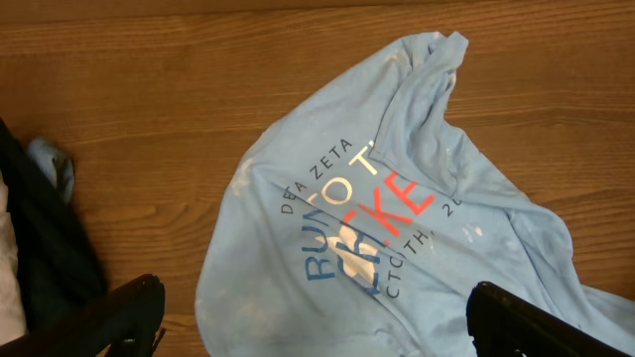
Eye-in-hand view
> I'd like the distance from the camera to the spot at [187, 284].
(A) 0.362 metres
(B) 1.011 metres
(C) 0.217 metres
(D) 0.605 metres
(A) 0.362 metres
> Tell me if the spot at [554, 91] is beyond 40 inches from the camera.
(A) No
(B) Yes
(A) No
